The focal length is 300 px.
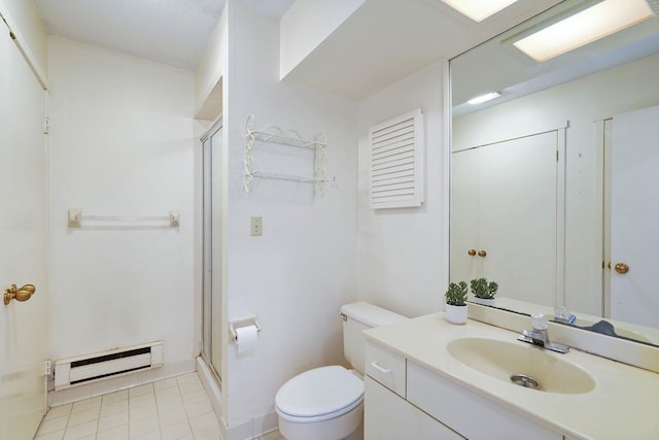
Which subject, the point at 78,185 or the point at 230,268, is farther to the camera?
the point at 78,185

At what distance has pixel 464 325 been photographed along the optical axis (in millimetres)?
1306

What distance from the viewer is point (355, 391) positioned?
1453 millimetres

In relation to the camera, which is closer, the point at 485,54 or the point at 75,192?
the point at 485,54

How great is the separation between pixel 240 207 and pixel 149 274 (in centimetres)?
118

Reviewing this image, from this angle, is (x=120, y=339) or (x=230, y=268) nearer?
(x=230, y=268)

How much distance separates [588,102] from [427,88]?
0.71 m

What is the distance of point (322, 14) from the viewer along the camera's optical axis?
4.50 ft

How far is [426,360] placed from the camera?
0.97m

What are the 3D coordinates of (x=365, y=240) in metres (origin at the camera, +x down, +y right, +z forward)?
(0.14, 0.24, 2.04)

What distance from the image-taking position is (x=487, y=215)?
1.42 m

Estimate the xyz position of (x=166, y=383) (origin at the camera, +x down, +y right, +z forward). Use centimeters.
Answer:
(123, -123, 224)

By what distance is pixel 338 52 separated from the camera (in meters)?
1.47

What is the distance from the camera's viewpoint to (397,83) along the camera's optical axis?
1.77 metres

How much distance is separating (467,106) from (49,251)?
2.68m

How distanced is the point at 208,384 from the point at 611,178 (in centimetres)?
247

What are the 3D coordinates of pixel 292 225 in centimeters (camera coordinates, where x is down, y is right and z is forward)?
(3, -23, 183)

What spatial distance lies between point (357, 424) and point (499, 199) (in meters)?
1.24

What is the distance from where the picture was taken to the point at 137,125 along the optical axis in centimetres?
223

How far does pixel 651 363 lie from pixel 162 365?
2.72 m

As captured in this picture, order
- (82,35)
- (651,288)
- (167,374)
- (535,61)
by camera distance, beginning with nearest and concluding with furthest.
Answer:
(651,288)
(535,61)
(82,35)
(167,374)

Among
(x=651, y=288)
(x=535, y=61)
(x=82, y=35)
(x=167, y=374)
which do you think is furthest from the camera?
(x=167, y=374)

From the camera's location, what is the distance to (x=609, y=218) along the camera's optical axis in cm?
102
